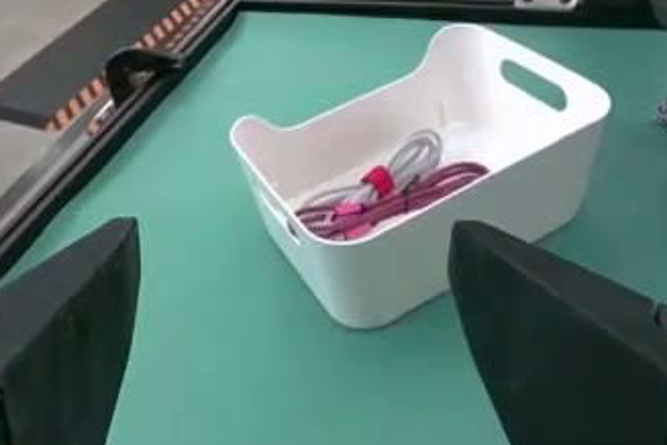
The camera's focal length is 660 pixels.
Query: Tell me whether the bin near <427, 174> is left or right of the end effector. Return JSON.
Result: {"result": "right"}
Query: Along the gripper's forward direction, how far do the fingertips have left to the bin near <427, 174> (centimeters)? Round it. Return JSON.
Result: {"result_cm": 32}
